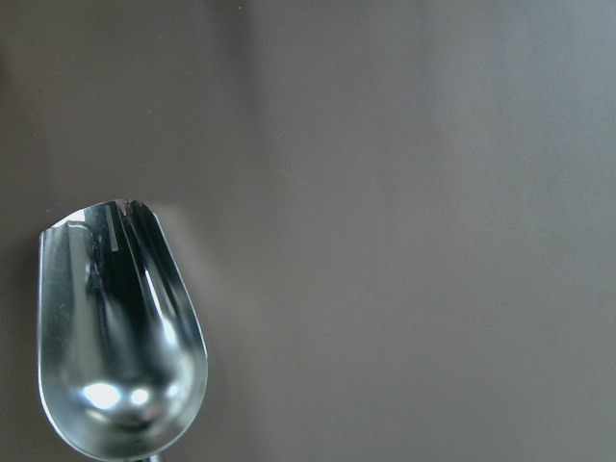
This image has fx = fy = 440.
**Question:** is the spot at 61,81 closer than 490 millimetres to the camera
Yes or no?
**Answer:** Yes.

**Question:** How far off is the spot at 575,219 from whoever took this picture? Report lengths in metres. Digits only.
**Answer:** 0.289

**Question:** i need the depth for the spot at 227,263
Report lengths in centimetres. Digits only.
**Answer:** 28.7

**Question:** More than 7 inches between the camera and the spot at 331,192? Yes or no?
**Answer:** Yes.

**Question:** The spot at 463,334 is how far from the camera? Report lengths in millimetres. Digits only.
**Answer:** 296

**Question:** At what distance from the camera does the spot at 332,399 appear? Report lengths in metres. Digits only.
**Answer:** 0.298

